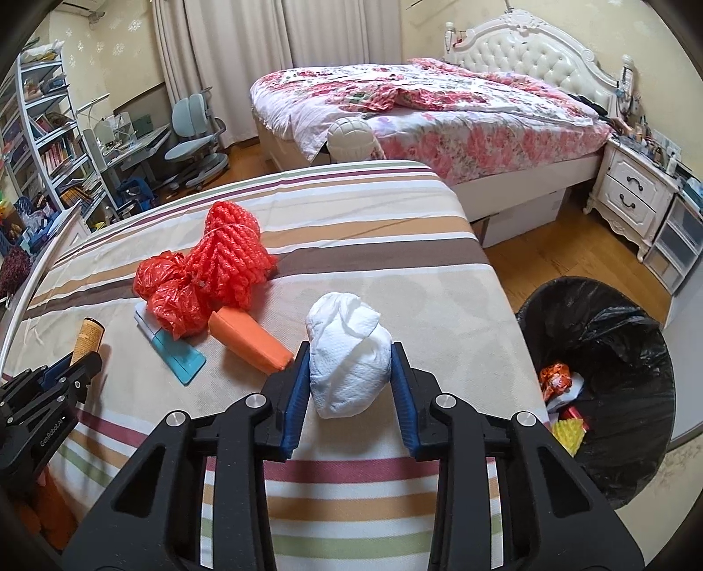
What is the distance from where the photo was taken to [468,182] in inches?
27.39

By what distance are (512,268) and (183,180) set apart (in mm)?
2510

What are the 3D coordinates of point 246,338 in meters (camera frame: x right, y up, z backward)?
(-0.054, -0.028, -0.130)

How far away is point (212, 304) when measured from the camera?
167 mm

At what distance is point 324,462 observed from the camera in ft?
0.356

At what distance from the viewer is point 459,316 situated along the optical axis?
0.159m

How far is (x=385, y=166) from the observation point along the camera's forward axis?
306 mm

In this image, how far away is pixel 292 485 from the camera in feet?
0.328

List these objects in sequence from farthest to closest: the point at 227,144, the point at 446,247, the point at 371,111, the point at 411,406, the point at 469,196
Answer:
the point at 227,144 > the point at 469,196 > the point at 371,111 > the point at 446,247 > the point at 411,406

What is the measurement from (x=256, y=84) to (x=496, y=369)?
197.4 centimetres

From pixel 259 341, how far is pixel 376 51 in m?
3.232

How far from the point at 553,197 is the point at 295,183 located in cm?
132.5

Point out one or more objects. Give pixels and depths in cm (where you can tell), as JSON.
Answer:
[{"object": "red mesh net", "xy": [231, 255]}, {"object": "orange wrapper", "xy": [556, 378], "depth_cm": 25.6}, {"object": "orange pouch", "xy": [248, 336], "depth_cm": 13.2}, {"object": "trash bin", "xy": [615, 334]}, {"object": "red plastic bag", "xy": [176, 294], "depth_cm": 15.0}]

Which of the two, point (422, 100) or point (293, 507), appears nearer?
point (293, 507)

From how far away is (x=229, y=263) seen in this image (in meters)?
0.155

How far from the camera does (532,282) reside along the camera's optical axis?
93.4 cm

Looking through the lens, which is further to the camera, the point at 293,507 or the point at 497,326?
the point at 497,326

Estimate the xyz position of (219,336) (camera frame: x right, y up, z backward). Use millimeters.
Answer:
(-72, -29, -132)
